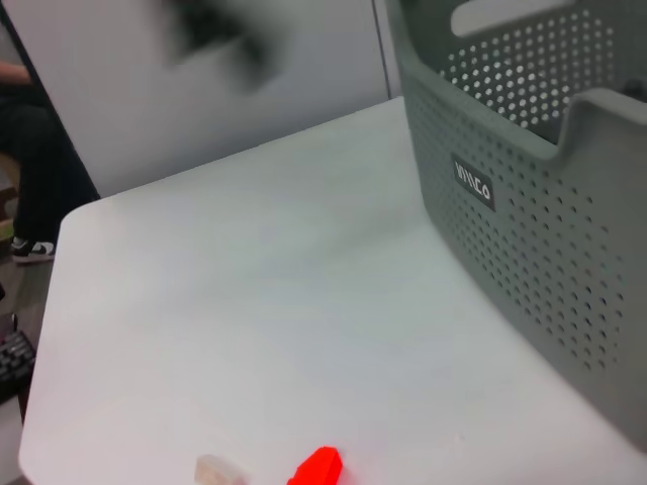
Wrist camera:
Prompt: Is the spot at [156, 138] or is the spot at [545, 49] the farther one from the camera?
Response: the spot at [156, 138]

Prompt: Check if the spot at [347, 118] is closer to camera than the spot at [178, 465].
Response: no

Prompt: depth check: the spot at [12, 459] vs the spot at [96, 424], which is farther
Response: the spot at [12, 459]

Prompt: Guess how far the spot at [224, 173] is from the lens. I need it in centimeters.
Response: 70.1 cm

Prompt: Please determine how far apart the spot at [12, 459] and the spot at [545, 49] are. I need it in centimeters.
Response: 70.7 cm

